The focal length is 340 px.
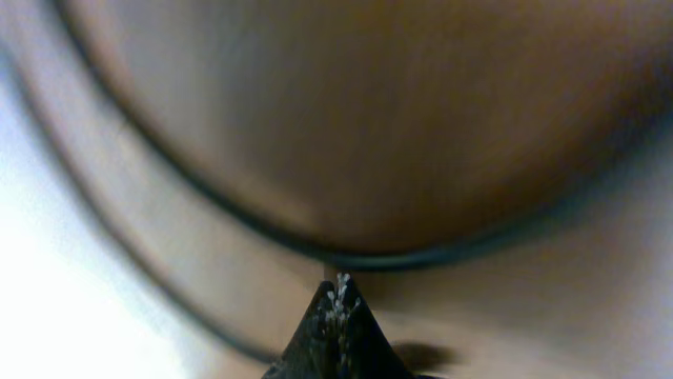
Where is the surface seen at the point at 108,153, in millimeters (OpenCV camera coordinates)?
(-84, -13, 127)

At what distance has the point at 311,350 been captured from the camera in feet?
0.198

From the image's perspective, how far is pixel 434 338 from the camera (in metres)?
0.088

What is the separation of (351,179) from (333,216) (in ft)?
0.042

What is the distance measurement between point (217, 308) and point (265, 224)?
65 mm

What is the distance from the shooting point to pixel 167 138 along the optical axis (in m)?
0.104

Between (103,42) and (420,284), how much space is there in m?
0.110

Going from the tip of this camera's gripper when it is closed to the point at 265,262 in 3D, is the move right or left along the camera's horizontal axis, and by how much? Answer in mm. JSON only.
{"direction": "left", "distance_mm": 22}

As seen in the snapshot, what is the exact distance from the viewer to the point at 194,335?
6.72 inches

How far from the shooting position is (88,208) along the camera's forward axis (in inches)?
6.31

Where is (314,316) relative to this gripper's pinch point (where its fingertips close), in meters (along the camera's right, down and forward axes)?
(-0.004, -0.007, -0.022)

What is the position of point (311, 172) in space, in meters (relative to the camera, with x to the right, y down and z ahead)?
(-0.005, -0.004, 0.082)

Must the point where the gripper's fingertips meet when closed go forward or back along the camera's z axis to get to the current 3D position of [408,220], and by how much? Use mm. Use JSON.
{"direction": "back", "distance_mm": 20}

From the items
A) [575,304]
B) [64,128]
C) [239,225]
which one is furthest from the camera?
[64,128]

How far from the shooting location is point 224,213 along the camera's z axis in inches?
4.25

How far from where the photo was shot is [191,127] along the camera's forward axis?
96mm

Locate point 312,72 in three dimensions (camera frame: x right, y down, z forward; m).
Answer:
(-0.004, -0.024, 0.070)

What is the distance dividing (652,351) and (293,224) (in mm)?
79

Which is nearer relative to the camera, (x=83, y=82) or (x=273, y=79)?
(x=273, y=79)

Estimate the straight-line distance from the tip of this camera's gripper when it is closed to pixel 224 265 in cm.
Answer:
4.9

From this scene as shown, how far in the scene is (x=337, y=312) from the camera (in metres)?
0.076

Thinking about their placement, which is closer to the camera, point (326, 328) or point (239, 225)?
point (326, 328)

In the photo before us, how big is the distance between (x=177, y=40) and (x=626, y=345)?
0.117 meters

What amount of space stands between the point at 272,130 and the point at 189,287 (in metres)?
0.099

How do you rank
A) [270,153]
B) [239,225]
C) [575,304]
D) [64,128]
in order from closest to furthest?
[575,304] < [270,153] < [239,225] < [64,128]

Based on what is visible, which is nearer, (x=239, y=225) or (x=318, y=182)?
(x=318, y=182)

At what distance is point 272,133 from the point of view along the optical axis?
83mm
